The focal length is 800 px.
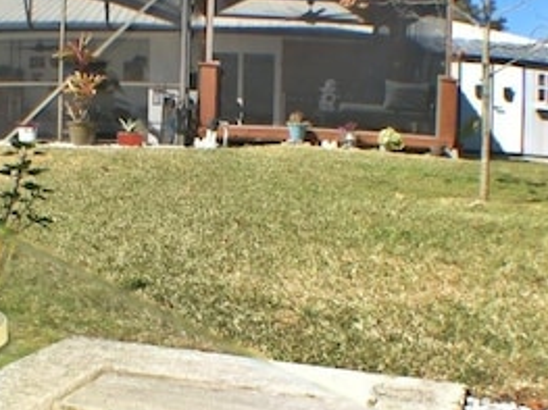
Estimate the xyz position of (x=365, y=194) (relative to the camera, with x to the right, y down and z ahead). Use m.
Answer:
(0.99, -0.10, 8.99)

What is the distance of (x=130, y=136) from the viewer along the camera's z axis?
47.6 ft

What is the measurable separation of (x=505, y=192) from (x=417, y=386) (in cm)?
690

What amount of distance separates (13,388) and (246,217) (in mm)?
4708

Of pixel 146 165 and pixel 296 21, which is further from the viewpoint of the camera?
pixel 296 21

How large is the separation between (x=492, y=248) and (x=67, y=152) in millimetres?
7994

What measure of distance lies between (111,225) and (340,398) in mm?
4488

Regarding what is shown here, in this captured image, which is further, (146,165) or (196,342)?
(146,165)

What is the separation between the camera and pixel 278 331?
4290mm

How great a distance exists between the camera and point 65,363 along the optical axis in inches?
131

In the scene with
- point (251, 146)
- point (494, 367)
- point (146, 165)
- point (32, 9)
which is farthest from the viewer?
point (32, 9)

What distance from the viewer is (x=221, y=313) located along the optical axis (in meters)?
4.61

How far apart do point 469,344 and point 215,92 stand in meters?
11.4

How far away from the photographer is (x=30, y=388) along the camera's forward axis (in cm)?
296

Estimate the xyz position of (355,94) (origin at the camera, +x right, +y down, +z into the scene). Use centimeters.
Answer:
(177, -244, 1847)

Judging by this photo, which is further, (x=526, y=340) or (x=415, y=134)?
(x=415, y=134)

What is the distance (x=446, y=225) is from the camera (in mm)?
7250

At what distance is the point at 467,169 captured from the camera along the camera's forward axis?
12481 millimetres

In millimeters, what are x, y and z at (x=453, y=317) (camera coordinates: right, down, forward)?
(1003, 643, 4610)

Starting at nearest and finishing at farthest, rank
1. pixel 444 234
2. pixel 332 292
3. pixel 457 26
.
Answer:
pixel 332 292 < pixel 444 234 < pixel 457 26

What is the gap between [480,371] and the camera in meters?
3.73

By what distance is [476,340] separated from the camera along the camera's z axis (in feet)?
13.8

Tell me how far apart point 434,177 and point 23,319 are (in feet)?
24.9
